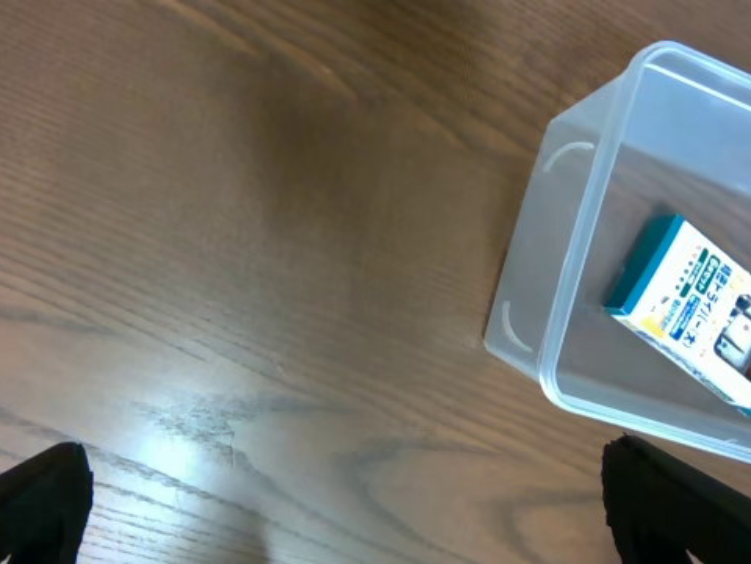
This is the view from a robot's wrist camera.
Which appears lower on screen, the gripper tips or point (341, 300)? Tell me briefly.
The gripper tips are lower in the frame.
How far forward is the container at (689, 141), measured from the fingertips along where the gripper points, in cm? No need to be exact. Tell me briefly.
About 26 cm, forward only.
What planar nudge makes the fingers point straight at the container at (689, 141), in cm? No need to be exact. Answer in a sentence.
Shift 21 cm right and 1 cm up.
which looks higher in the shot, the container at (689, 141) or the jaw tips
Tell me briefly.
The container at (689, 141) is higher in the shot.
